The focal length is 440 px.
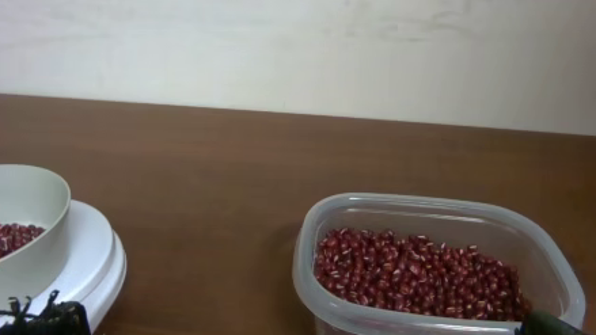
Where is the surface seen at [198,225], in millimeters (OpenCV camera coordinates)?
(-90, 53, 401)

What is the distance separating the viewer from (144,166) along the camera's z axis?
0.487 meters

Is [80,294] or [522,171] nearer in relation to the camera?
[80,294]

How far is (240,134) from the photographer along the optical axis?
0.563 meters

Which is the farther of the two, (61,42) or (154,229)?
(61,42)

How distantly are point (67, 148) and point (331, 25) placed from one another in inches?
13.99

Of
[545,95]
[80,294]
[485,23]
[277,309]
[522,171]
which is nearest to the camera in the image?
[80,294]

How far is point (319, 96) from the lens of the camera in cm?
61.5

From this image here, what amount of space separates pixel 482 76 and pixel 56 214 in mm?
515

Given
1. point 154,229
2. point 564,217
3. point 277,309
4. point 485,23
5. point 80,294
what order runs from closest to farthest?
1. point 80,294
2. point 277,309
3. point 154,229
4. point 564,217
5. point 485,23

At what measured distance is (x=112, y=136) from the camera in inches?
21.55

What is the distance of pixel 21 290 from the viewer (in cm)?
25.1

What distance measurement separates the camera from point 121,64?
0.621 m

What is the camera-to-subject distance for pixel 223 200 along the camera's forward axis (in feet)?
1.434

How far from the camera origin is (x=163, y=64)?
2.015ft

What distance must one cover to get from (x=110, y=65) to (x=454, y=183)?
485mm

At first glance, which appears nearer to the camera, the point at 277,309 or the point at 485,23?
the point at 277,309

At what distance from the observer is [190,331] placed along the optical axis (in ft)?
0.981

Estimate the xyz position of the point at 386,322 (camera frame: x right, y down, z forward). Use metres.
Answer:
(0.044, 0.078, 0.220)

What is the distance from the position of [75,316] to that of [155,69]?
0.576 metres

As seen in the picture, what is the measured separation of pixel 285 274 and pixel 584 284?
0.791 ft

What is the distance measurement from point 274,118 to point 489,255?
0.368 metres

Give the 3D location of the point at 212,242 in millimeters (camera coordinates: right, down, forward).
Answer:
(-73, 64, 381)
